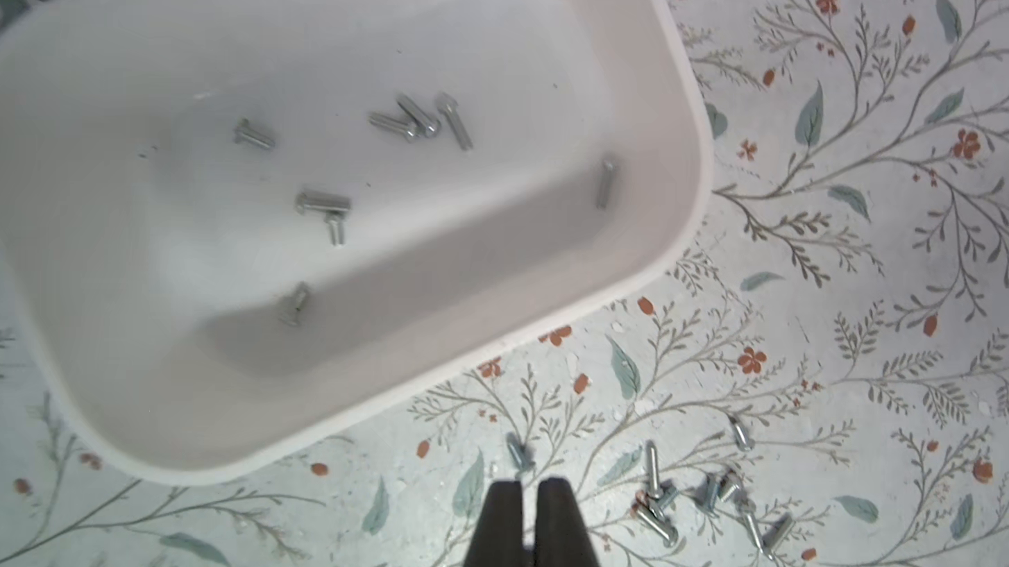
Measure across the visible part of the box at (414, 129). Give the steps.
True span ≈ 24.5 cm
Edges: (16, 290), (674, 25)
Apparent span = √((674 − 16)² + (290 − 25)²) = 709 px
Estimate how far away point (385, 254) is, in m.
0.22
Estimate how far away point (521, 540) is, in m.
0.07
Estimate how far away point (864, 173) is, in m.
0.24
